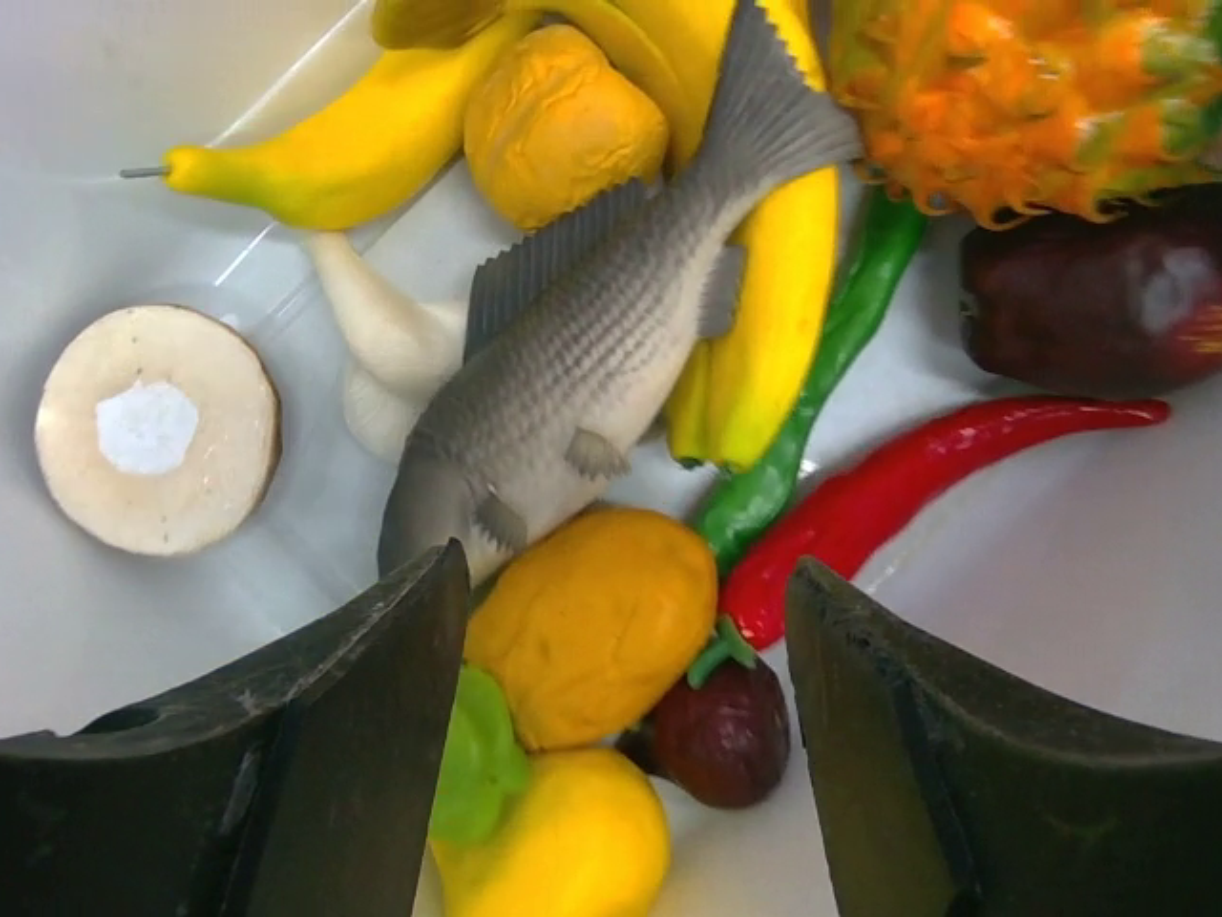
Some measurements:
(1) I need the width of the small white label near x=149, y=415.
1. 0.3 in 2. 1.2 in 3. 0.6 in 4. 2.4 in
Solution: 2
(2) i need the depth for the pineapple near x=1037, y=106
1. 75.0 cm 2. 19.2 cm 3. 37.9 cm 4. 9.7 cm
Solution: 2
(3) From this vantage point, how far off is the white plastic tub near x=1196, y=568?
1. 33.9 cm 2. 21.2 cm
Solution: 2
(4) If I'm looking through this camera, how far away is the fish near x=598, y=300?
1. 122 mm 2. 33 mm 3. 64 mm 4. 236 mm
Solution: 4
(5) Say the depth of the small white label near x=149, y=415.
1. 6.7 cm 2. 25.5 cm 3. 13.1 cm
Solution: 2
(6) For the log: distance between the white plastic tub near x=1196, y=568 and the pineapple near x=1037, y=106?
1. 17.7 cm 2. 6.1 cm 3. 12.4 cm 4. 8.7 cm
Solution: 3
